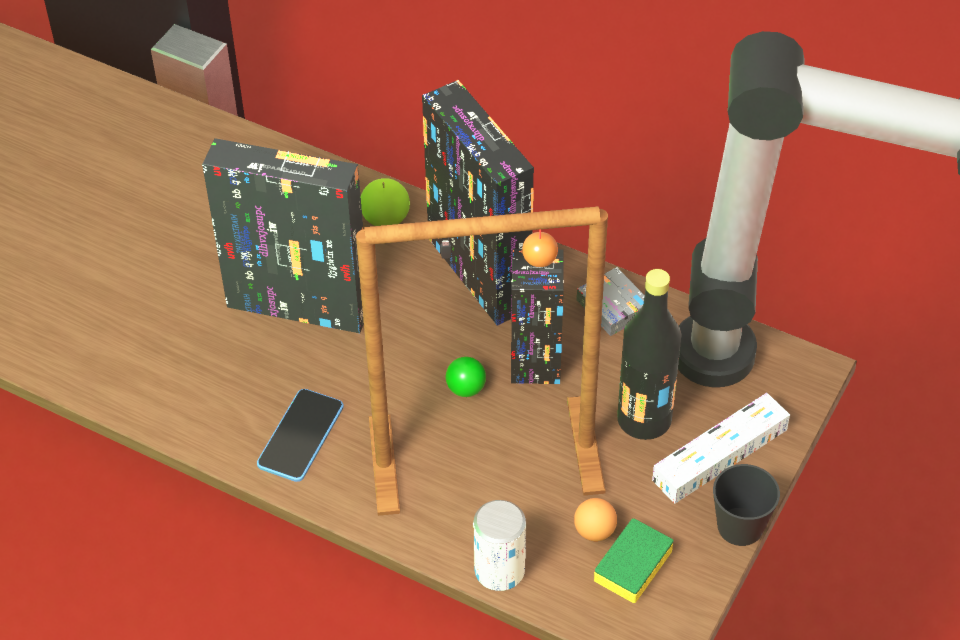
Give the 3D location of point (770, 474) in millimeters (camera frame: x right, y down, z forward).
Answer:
(380, 202, 2555)

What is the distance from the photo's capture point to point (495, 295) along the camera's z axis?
277.3cm

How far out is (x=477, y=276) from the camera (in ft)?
9.21

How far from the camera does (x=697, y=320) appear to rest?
2650mm

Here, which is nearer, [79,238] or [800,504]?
[79,238]

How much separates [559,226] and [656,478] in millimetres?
483

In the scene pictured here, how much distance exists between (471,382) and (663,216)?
1536 mm

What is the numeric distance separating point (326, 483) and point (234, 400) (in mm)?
196

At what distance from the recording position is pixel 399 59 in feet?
14.64

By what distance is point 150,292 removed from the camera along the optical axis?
2.87 meters

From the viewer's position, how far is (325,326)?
9.261 feet

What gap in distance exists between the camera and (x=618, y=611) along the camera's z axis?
252.4 cm

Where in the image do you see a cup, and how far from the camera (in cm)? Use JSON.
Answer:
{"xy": [744, 503], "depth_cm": 261.0}

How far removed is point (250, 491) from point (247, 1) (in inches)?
86.25

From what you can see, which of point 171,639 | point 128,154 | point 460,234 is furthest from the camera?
point 171,639

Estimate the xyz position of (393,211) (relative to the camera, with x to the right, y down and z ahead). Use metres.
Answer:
(-0.128, -0.161, 2.897)

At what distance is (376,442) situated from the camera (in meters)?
2.61

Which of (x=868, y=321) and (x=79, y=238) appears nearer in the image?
(x=79, y=238)

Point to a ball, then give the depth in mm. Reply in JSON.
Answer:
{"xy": [595, 519], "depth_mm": 2550}
